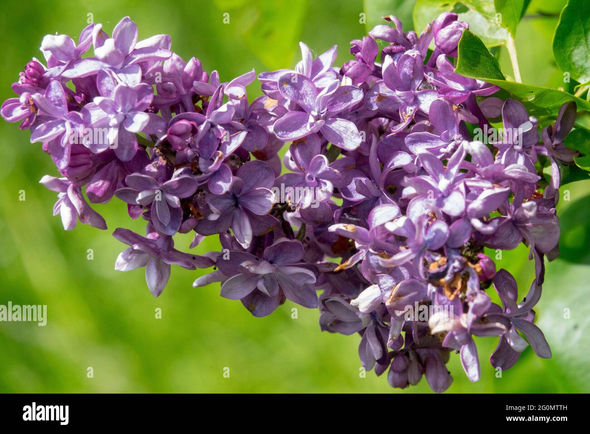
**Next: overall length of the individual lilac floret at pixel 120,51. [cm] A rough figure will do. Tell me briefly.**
Maybe 2 cm.

